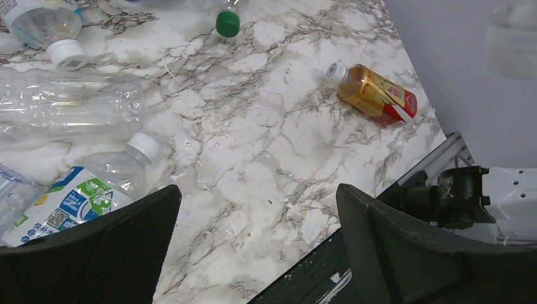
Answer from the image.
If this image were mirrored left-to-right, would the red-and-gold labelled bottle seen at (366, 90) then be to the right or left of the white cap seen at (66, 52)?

Left

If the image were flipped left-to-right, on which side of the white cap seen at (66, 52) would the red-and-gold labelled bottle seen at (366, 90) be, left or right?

Left

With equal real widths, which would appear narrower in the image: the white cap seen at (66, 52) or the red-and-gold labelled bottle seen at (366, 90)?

The red-and-gold labelled bottle

